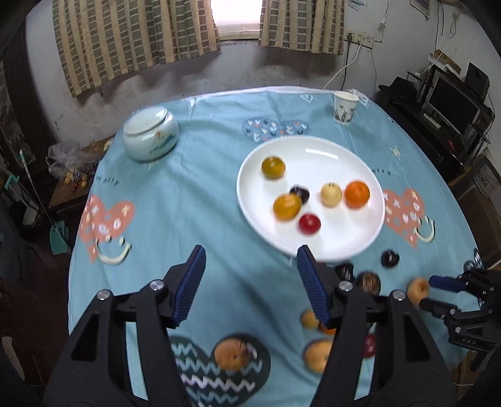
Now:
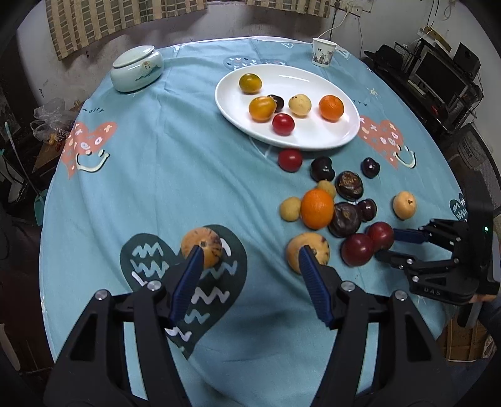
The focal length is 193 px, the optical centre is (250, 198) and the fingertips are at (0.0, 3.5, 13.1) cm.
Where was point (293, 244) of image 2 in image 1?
[311, 353]
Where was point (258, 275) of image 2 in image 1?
[279, 371]
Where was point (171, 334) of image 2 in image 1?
out of view
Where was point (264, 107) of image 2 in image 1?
[290, 208]
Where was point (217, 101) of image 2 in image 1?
[239, 197]
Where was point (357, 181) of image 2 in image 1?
[375, 282]
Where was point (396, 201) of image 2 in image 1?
[410, 290]
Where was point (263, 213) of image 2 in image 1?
[286, 323]
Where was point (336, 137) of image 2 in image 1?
[361, 234]
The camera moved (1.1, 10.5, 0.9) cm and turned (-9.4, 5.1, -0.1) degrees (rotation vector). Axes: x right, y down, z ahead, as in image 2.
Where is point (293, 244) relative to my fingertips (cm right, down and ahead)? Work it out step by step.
In image 1: (311, 353)
Lens distortion: too large to triangulate
Estimated depth ≈ 18.3 cm
Right of the camera ≈ 4.2 cm
Down from the camera ≈ 4.6 cm
From the fingertips = (right, down, depth) − fingertips = (4.2, 4.6, 18.3) − (0.0, 3.5, 13.1) = (4.2, 1.1, 5.2) cm
Would the fingertips close on that exact spot? no
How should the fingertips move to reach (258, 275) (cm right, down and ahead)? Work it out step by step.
In image 1: (279, 371)
Lens distortion: too large to triangulate
Estimated depth ≈ 19.0 cm
Right of the camera ≈ 0.8 cm
Down from the camera ≈ 8.0 cm
From the fingertips = (right, down, depth) − fingertips = (0.8, 8.0, 19.0) − (0.0, 3.5, 13.1) = (0.8, 4.5, 5.9) cm
Would the fingertips close on that exact spot? no
